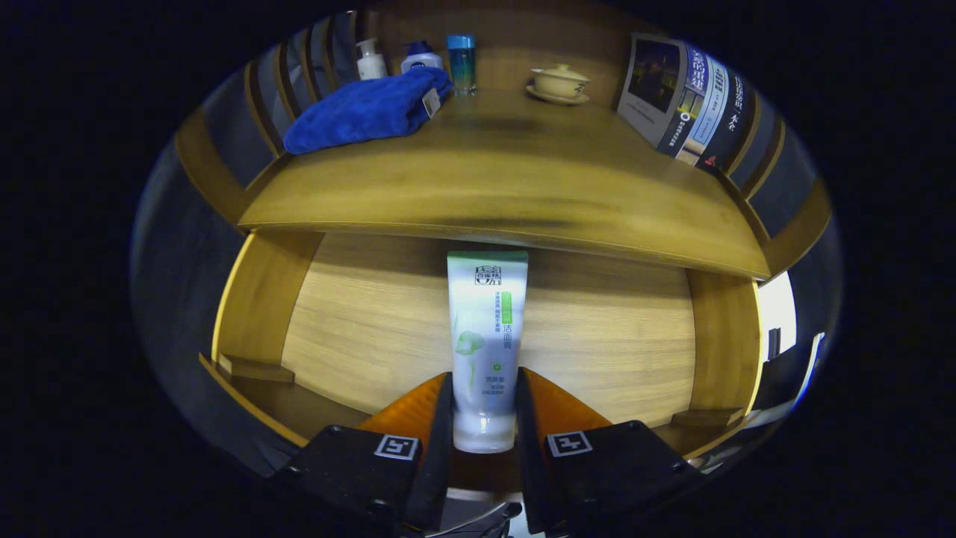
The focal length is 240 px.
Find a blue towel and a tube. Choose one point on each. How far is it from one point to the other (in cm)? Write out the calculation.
Blue towel: at (373, 109), depth ~ 15.2 cm
Tube: at (486, 273), depth ~ 12.3 cm
Gap in the image plane ~ 20.2 cm
Depth gap = 15.2 - 12.3 = 2.9 cm
Distance = sqrt(gap in the image plane**2 + depth gap**2) = sqrt(20.2**2 + 2.9**2) = 20.4 cm
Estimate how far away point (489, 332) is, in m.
0.119
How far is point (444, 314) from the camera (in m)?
0.247
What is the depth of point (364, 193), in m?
0.159
